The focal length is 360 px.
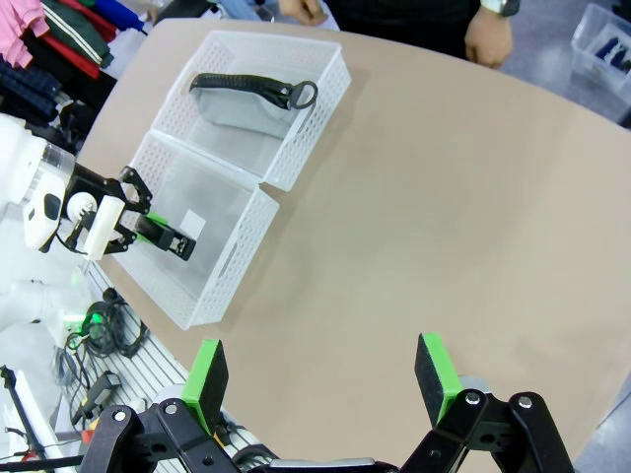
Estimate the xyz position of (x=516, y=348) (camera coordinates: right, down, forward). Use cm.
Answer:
(21.8, 11.4, 33.7)

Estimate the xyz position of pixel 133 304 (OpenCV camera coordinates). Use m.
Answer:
(-0.337, 0.114, 0.599)

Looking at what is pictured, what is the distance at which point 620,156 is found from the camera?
311 mm

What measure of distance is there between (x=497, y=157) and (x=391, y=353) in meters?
0.264

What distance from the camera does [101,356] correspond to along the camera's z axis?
0.781 m

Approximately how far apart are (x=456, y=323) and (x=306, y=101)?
319 mm

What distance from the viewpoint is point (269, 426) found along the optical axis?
0.441 m

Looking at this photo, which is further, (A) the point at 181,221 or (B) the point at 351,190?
(A) the point at 181,221

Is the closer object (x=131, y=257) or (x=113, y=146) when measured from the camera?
(x=131, y=257)

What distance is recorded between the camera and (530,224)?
354 mm

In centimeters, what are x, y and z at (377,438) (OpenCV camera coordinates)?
(7.3, 23.2, 38.0)

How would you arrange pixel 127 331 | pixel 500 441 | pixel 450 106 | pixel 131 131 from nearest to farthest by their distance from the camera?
1. pixel 500 441
2. pixel 450 106
3. pixel 131 131
4. pixel 127 331

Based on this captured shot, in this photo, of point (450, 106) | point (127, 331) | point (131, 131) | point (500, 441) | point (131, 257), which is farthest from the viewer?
point (127, 331)

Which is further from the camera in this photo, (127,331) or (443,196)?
(127,331)

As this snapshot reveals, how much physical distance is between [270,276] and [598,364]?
42.9 centimetres

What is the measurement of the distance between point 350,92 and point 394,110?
7.8 centimetres

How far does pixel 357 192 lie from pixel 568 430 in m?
0.392

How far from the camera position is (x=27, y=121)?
1.356m

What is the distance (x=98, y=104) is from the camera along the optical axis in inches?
66.86

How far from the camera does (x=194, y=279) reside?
540 millimetres

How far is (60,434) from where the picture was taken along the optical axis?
1048mm

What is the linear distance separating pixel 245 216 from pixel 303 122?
0.449ft

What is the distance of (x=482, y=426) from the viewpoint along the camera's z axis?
8.7 centimetres
